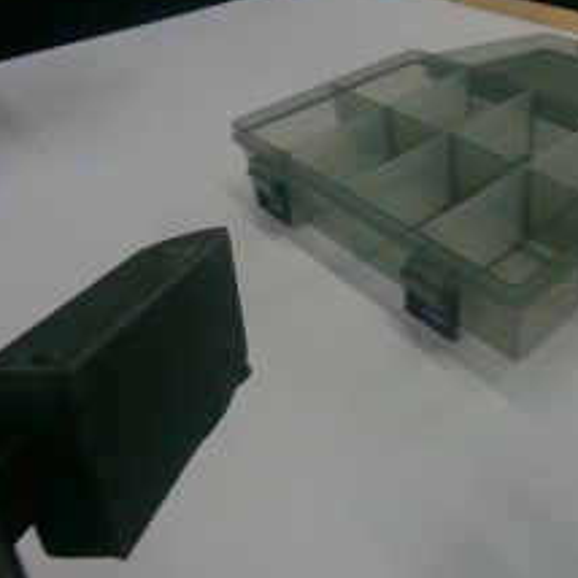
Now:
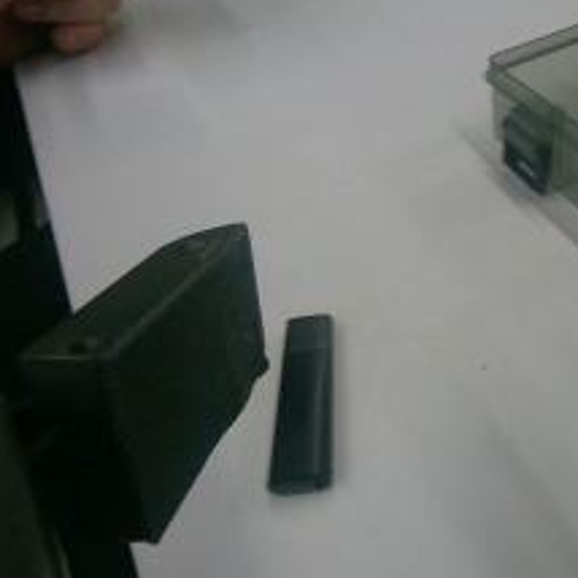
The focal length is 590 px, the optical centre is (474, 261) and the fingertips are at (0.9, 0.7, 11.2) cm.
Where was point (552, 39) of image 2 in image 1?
[289, 103]
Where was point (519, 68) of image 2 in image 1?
[263, 129]
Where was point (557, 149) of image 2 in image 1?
[290, 186]
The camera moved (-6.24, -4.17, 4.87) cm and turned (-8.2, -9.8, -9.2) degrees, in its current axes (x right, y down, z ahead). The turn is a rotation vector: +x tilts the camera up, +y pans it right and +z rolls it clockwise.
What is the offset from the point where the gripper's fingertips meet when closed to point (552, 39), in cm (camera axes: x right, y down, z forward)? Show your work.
Match in image 1: (289, 103)
Lens distortion: small
With the camera's turn undone = (289, 103) rotated by (8.2, 9.8, 9.2) degrees = (423, -5)
Shift in x = 423 − 552 = -129 px
Pixels from centre = 423 − 474 = -51 px
Depth = (focal length × move right − pixels from centre × move ahead) ÷ shift = (590 × (-6.24) − (-51) × 4.87) ÷ (-129) = (-3681.6 − (-248.37)) ÷ (-129) = -3433.23 ÷ (-129) = 26.6 cm
Right of the camera = (x − centre x) × depth ÷ focal length = (552 − 474) × 26.6 ÷ 590 = 3.5 cm
Down from the camera = (y − centre y) × depth ÷ focal length = (39 − 261) × 26.6 ÷ 590 = -10.0 cm
From the fingertips = (right, down, depth) − fingertips = (3.5, -10.0, 26.6) − (0.9, 0.7, 11.2) = (2.6, -10.7, 15.4) cm
Would closing now pinch that exact spot? no
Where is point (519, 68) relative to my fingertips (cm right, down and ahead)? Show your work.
Match in image 1: (263, 129)
Lens distortion: small
With the camera's turn undone = (263, 129) rotated by (8.2, 9.8, 9.2) degrees = (394, 20)
Shift in x = 394 − 519 = -125 px
Pixels from centre = 394 − 474 = -80 px
Depth = (focal length × move right − pixels from centre × move ahead) ÷ shift = (590 × (-6.24) − (-80) × 4.87) ÷ (-125) = (-3681.6 − (-389.6)) ÷ (-125) = -3292 ÷ (-125) = 26.3 cm
Right of the camera = (x − centre x) × depth ÷ focal length = (519 − 474) × 26.3 ÷ 590 = 2.0 cm
Down from the camera = (y − centre y) × depth ÷ focal length = (68 − 261) × 26.3 ÷ 590 = -8.6 cm
From the fingertips = (right, down, depth) − fingertips = (2.0, -8.6, 26.3) − (0.9, 0.7, 11.2) = (1.1, -9.3, 15.1) cm
Would closing now pinch that exact spot? no
